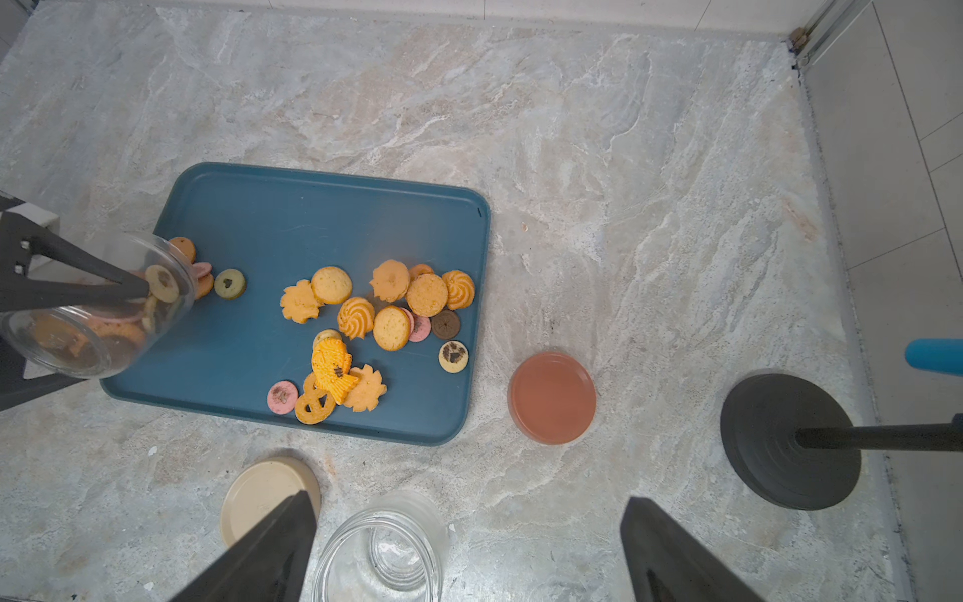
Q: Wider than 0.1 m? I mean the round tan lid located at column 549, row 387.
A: No
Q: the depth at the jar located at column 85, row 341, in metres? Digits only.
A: 0.254
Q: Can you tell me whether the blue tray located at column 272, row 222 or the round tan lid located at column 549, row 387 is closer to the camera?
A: round tan lid
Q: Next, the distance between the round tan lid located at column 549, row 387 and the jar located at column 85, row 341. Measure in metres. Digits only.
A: 0.377
